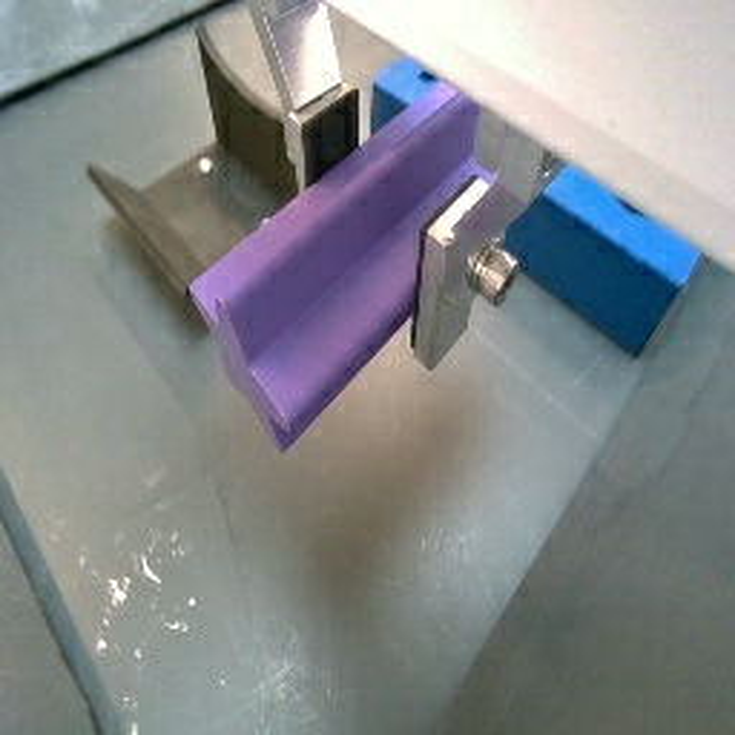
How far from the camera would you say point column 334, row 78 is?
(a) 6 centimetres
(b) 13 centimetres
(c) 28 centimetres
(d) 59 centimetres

(b) 13 centimetres

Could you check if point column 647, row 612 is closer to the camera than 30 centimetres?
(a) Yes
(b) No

(a) Yes

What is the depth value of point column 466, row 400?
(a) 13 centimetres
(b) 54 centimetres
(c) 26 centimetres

(c) 26 centimetres

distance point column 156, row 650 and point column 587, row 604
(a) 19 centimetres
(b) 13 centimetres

(a) 19 centimetres

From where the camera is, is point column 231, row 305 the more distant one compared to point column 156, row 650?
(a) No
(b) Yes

(a) No

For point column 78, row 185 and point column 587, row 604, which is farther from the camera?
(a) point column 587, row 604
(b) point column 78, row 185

(b) point column 78, row 185

